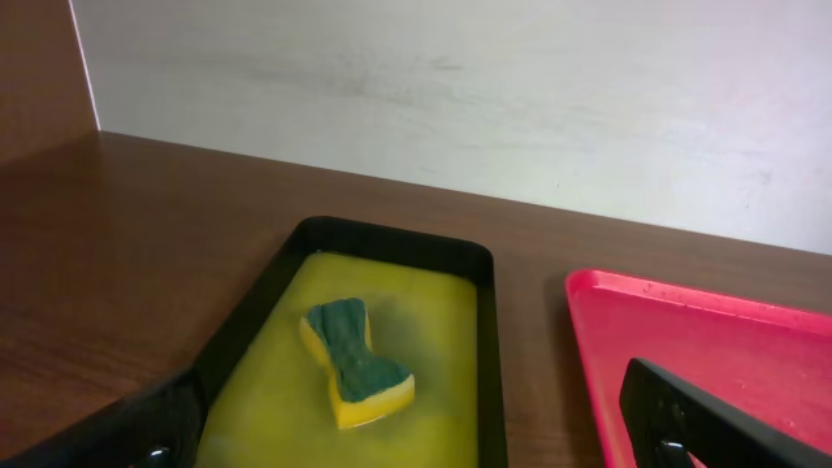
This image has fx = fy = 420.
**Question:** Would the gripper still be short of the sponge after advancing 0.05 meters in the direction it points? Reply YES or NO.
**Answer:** YES

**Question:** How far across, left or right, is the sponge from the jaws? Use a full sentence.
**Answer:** To line the gripper up with the sponge, it needs to move 0.03 meters to the left.

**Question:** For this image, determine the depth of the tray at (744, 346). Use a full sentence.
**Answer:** From the lens, the tray at (744, 346) is about 0.39 meters away.

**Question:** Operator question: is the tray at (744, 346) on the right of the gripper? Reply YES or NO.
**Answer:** YES

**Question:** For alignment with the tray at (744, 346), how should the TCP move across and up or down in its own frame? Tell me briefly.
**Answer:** Shift 0.31 meters to the right and 0.20 meters down.

